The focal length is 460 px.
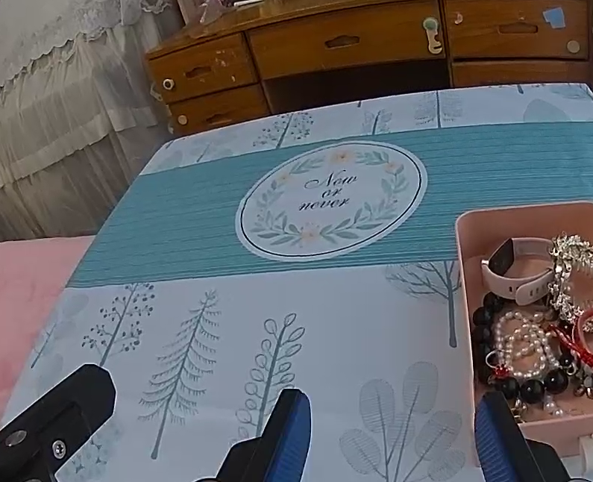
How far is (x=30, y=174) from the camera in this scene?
1562 mm

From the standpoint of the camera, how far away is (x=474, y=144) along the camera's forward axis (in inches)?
18.43

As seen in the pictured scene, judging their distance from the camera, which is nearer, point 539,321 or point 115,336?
point 539,321

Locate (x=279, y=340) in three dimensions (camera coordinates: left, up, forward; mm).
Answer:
(14, -76, 345)

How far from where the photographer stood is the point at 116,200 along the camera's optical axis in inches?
60.23

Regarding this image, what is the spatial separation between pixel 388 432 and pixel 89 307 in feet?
1.188

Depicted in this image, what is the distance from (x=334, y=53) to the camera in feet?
3.525

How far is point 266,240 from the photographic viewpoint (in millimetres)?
449

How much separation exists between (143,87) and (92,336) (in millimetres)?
1149

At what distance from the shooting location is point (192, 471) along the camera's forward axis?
0.921 feet

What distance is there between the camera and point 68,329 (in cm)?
45.5

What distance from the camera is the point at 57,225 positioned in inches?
67.51

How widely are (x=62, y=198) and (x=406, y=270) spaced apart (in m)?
1.614

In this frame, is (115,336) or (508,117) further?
(508,117)

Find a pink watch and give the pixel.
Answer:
[514,265]

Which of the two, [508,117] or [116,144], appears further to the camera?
[116,144]

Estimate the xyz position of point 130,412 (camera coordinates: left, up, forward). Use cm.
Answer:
(14.2, -13.3, 34.0)

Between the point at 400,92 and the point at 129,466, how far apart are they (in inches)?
40.68
